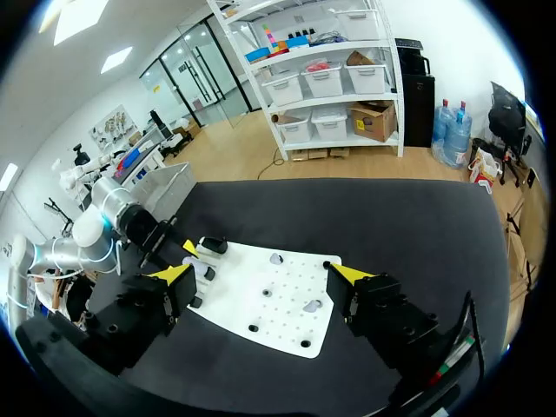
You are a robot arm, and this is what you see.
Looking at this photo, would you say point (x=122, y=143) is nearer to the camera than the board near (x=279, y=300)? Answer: no
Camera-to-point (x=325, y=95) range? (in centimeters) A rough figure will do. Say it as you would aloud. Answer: one hundred eighteen centimetres
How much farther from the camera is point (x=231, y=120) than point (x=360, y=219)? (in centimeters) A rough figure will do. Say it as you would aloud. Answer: three hundred twenty centimetres
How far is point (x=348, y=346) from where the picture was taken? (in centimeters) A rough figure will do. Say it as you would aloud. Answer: seventeen centimetres
